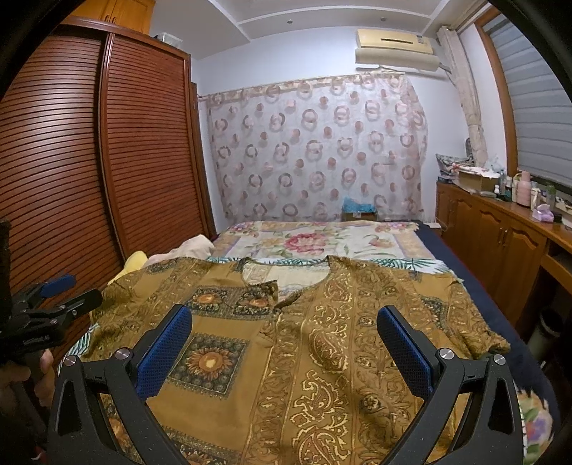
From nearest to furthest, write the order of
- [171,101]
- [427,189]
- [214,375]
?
[214,375]
[171,101]
[427,189]

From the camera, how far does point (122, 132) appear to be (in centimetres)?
72.2

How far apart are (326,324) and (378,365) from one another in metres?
0.100

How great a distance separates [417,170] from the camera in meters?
1.838

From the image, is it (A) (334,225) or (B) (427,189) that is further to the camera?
(B) (427,189)

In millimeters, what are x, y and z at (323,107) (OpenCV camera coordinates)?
(351, -1297, 1842)

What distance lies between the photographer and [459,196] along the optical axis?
4.749 feet

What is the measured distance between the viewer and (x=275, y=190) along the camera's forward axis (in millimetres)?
2244

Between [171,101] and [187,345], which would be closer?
[187,345]

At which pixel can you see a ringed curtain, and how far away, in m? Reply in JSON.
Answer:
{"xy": [322, 150], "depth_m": 2.013}

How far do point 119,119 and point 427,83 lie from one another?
8.395 ft

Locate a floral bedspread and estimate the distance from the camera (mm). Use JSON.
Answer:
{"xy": [315, 240], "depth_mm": 1310}

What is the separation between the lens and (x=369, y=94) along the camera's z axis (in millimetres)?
1689

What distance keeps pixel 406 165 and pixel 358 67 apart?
3.588 feet

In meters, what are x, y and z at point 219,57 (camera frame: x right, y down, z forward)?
(-0.762, -2.090, 1.789)

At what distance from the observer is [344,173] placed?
6.713ft

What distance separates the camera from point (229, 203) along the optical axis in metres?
2.410

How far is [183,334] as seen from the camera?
99mm

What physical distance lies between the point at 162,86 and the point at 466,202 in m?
2.268

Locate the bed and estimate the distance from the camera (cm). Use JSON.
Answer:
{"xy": [476, 286], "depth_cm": 68.3}
